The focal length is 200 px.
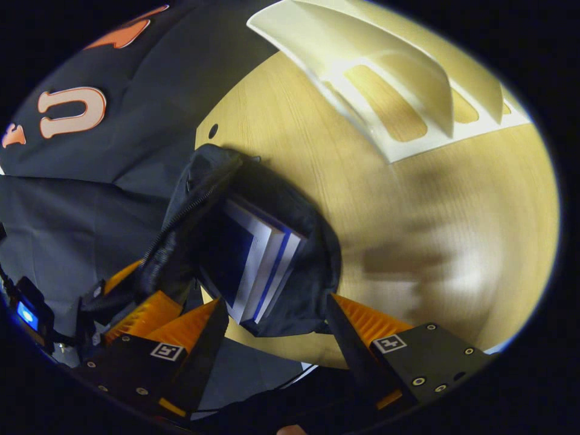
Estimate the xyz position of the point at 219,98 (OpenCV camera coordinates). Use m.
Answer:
(-0.211, -0.441, 0.484)

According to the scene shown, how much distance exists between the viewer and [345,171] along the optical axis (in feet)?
0.749

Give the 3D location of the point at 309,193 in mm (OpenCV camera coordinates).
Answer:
(27, -38, 264)

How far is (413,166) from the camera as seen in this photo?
0.560 ft

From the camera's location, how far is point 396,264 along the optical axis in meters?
0.180

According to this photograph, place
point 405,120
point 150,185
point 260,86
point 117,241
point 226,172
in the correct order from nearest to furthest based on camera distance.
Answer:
point 405,120, point 226,172, point 260,86, point 117,241, point 150,185

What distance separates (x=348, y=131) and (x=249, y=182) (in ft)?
0.573

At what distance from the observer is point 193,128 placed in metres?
0.597

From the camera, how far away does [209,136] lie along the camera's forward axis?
1.646 feet

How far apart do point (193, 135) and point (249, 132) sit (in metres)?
0.422

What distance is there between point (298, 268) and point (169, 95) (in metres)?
0.618

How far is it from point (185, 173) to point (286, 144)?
243mm

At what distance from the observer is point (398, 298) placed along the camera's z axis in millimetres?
170

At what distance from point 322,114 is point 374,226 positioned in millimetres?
195

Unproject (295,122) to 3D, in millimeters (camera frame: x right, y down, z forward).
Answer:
(14, -178, 286)

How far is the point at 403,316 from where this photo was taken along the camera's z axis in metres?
0.161

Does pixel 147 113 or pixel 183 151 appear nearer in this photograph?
pixel 147 113

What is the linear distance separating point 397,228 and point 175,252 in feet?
0.812

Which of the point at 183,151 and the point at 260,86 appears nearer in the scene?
the point at 260,86

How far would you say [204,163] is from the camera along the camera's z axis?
0.352 m

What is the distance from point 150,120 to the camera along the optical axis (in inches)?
17.56

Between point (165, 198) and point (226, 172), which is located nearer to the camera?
point (226, 172)

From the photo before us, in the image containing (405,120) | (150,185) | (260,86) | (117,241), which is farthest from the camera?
(150,185)
